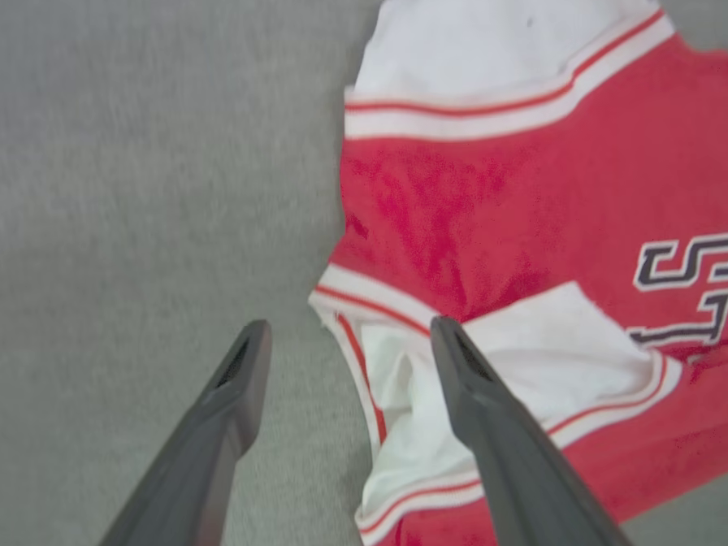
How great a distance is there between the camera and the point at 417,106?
19.4cm

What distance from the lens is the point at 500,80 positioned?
199 mm

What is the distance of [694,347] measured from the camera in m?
0.207

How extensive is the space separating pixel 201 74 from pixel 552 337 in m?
0.214

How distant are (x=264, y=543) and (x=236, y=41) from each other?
0.244 meters

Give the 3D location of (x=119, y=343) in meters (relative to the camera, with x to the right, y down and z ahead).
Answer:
(-0.114, 0.033, 0.183)

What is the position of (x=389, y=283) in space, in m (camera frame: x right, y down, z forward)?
(0.012, 0.005, 0.190)

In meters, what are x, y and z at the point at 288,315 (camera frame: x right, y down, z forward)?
(-0.035, 0.020, 0.187)

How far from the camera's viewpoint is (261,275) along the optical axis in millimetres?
187

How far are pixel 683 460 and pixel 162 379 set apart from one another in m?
0.271

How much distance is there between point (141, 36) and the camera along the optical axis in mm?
192

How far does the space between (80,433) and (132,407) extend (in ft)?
0.091

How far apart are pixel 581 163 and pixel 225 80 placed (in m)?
0.182

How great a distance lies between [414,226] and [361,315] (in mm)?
50

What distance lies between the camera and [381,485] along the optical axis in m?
0.188

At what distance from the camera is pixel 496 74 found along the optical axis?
19.9cm

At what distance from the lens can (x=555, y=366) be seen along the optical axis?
0.195 m

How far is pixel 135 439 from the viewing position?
18.2 cm
